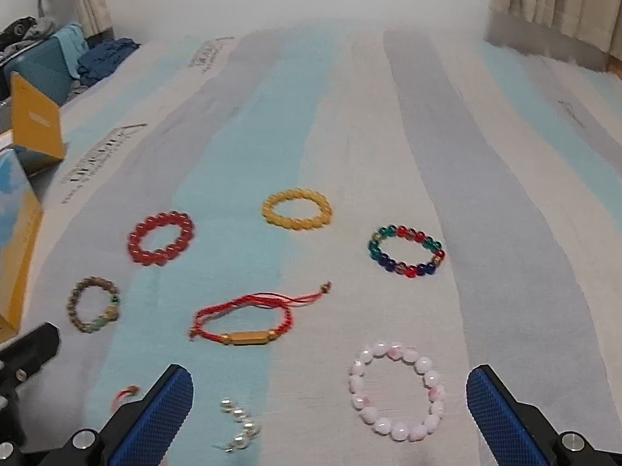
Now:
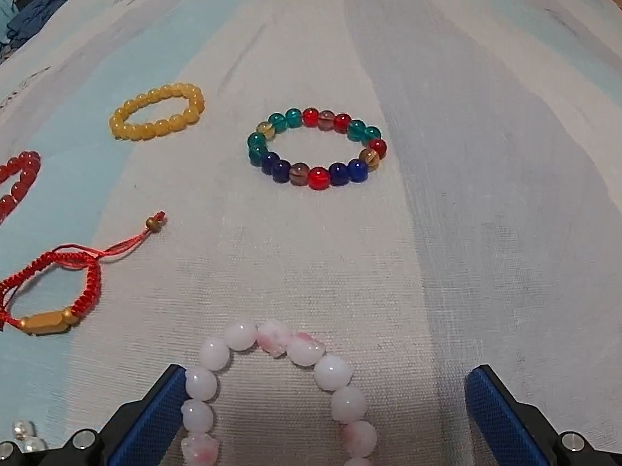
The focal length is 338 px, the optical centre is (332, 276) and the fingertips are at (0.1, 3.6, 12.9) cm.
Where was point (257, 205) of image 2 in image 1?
[379, 283]
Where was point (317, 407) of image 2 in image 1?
[416, 381]
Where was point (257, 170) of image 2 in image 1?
[376, 262]
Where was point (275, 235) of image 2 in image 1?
[391, 300]
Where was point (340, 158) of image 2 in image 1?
[421, 260]
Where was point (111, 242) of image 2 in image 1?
[297, 294]
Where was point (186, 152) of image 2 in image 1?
[328, 244]
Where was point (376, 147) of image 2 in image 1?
[440, 255]
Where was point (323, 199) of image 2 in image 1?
[414, 283]
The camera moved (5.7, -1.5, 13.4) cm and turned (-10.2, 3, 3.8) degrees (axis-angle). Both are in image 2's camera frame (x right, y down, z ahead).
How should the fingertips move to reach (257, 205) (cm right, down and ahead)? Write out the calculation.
Same point in image 1: (379, 283)
Lens distortion: small
Without the rotation = (379, 283) rotated by (10.2, -3, -3.8) degrees = (360, 220)
Disparity in x = 360 − 257 = 103 px
Pixels from centre = 360 − 332 = 28 px
Depth = (focal length × move right − pixels from centre × move ahead) / disparity = (338 × 5.7 − 28 × 13.4) / 103 = (1926.6 − 375.2) / 103 = 1551.4 / 103 = 15.1 cm
Right of the camera ≈ -3.5 cm
Down from the camera ≈ -3.3 cm
From the fingertips = (right, down, depth) − fingertips = (-3.5, -3.3, 15.1) − (0.1, 3.6, 12.9) = (-3.6, -6.9, 2.2) cm
Between the fingers? no
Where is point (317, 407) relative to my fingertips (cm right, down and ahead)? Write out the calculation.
Same point in image 1: (416, 381)
Lens distortion: small
Without the rotation = (416, 381) rotated by (10.2, -3, -3.8) degrees = (399, 312)
Disparity in y = 312 − 407 = -95 px
Pixels from centre = 312 − 276 = 36 px
Depth = (focal length × move down − pixels from centre × move ahead) / disparity = (338 × (-1.5) − 36 × 13.4) / (-95) = (-507 − 482.4) / (-95) = -989.4 / (-95) = 10.4 cm
Right of the camera ≈ -0.5 cm
Down from the camera ≈ 4.3 cm
From the fingertips = (right, down, depth) − fingertips = (-0.5, 4.3, 10.4) − (0.1, 3.6, 12.9) = (-0.6, 0.7, -2.5) cm
Between the fingers? maybe
